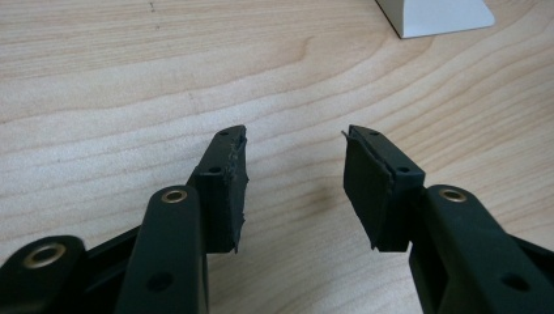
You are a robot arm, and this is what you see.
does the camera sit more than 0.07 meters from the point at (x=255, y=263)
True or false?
True
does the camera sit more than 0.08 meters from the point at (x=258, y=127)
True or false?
True
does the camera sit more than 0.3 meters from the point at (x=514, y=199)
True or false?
False
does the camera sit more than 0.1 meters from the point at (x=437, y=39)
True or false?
True
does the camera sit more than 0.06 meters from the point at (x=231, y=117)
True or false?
True
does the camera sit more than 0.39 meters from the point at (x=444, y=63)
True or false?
False
